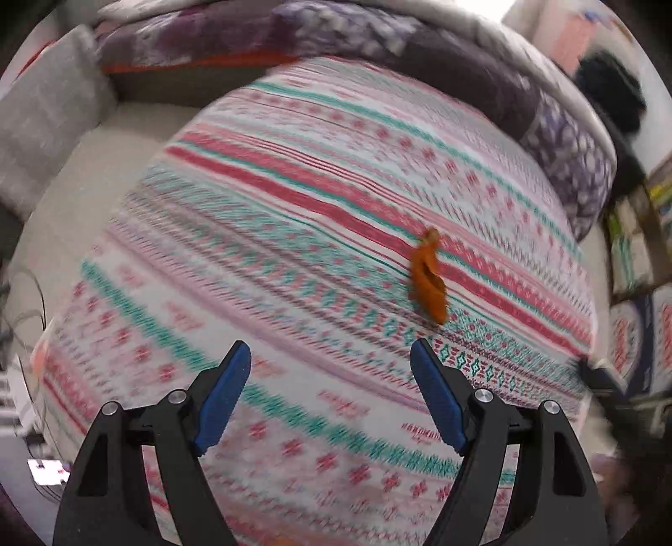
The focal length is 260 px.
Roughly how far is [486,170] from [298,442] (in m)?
0.35

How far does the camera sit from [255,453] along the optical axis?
0.516ft

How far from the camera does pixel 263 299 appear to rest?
0.19 m

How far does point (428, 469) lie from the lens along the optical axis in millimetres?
161

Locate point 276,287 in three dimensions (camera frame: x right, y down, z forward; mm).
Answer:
(-42, 7, 198)

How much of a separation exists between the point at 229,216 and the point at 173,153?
127 millimetres

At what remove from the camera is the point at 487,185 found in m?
0.25

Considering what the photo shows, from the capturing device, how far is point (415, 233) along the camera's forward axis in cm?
22.6

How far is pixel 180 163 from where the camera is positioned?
22.7 cm

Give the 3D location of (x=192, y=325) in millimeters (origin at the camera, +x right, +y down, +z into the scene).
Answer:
(-109, 37, 182)

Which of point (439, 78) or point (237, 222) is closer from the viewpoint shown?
point (237, 222)

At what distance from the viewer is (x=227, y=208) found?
0.704 feet

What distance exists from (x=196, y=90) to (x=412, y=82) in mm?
603

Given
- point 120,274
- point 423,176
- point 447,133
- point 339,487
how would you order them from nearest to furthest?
point 339,487 → point 120,274 → point 423,176 → point 447,133

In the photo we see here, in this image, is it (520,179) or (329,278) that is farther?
(520,179)

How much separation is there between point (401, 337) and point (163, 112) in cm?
97.1

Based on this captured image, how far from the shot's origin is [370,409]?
177 mm

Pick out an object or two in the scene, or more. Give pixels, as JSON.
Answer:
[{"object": "grey cushion", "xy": [46, 122]}, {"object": "purple patterned duvet", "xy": [462, 63]}]
